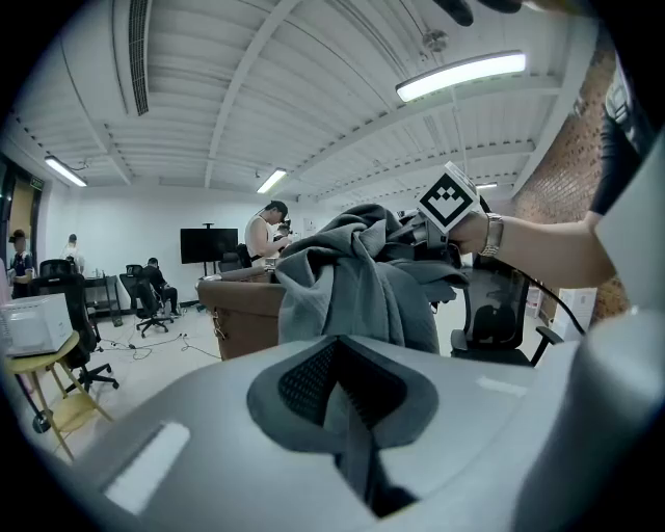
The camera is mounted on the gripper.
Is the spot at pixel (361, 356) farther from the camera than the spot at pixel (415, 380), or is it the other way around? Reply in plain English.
It would be the spot at pixel (361, 356).

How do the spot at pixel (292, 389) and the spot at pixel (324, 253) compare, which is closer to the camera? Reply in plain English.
the spot at pixel (292, 389)

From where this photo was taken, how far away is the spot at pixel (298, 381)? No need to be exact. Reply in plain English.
The spot at pixel (298, 381) sits about 0.07m away.

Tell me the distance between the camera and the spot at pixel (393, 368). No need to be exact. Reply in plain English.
Looks like 0.06m.

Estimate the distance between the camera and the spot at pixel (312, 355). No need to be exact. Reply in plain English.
That's 0.08m.

